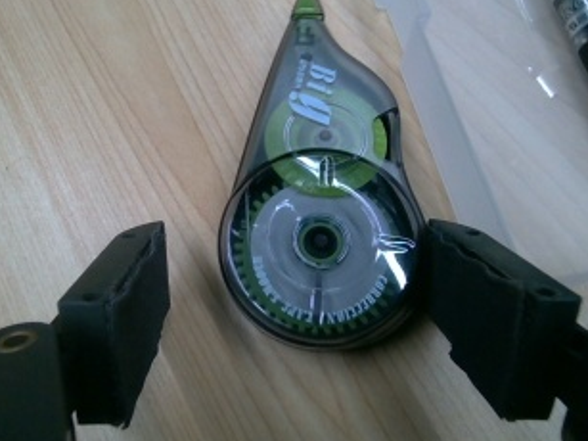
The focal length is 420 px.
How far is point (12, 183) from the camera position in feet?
0.370

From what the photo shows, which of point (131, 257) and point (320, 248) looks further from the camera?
point (320, 248)

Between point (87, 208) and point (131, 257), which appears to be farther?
point (87, 208)

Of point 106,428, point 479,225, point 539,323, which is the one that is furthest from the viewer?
point 479,225

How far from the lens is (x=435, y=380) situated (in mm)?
104

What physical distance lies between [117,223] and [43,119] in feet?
0.138

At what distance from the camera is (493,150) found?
0.122 meters

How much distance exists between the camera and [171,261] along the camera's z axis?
0.357 feet

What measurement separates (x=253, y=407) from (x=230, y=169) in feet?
0.205

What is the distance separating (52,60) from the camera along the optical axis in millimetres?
125

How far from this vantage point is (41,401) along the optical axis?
4.8 centimetres

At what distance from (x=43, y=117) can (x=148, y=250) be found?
0.072 metres

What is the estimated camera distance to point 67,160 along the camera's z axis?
0.116 metres

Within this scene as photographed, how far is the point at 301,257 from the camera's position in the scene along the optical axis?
99 millimetres

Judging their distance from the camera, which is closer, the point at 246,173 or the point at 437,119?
the point at 246,173

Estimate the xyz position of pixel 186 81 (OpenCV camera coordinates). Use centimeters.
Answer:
(-3.3, -4.2, 12.5)

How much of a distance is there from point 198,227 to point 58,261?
0.127ft

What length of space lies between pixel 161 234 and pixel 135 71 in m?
0.067

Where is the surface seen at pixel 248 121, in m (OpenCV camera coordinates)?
(-0.014, -0.029, 0.122)

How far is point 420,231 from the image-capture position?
0.290 feet

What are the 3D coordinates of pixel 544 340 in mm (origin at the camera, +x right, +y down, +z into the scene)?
(37, 18, 66)

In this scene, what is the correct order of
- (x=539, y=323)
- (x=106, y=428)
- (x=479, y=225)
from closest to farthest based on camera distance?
(x=539, y=323)
(x=106, y=428)
(x=479, y=225)
